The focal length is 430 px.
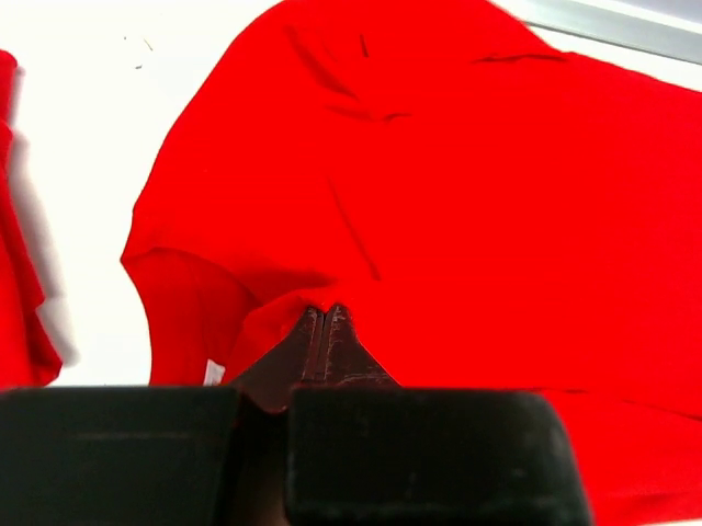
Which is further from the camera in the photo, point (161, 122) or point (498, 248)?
point (498, 248)

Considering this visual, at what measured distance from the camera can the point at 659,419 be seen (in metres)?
0.300

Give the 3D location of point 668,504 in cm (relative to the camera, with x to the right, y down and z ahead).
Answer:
(23.5, 17.2, 30.8)

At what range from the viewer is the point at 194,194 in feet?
0.751

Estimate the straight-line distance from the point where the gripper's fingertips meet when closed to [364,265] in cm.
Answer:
11.0

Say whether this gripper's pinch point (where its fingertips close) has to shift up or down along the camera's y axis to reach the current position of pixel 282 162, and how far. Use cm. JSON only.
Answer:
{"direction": "up", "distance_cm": 7.5}

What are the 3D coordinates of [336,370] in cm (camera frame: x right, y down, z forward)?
(-0.1, 2.1, 8.8)

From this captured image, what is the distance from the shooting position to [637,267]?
0.997 ft

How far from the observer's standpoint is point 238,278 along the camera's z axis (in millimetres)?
237

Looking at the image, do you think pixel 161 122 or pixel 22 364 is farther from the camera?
pixel 161 122

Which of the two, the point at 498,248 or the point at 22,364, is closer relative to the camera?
the point at 22,364

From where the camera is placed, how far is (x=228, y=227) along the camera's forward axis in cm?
23.1

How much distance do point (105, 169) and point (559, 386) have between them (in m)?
0.304

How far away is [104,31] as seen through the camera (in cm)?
21.6

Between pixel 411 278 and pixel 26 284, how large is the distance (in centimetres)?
19.9

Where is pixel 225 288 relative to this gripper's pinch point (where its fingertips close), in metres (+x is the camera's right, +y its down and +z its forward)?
(-0.060, -0.005, 0.090)

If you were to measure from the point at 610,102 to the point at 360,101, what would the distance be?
181mm

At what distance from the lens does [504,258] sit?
278mm

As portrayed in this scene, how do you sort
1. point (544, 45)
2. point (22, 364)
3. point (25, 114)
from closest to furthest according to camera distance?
point (22, 364) < point (25, 114) < point (544, 45)

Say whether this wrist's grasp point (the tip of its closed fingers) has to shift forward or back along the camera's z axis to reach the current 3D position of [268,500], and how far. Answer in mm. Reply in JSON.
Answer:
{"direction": "back", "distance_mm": 90}

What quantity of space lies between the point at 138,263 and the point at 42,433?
0.705ft

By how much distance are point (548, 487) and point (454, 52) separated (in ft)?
0.914

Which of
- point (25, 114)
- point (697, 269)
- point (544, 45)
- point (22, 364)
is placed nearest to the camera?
point (22, 364)

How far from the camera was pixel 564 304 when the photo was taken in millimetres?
288

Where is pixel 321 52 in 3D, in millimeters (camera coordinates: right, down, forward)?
(-11, -119, 237)

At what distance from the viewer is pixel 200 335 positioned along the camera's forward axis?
240 mm

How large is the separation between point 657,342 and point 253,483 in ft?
1.140
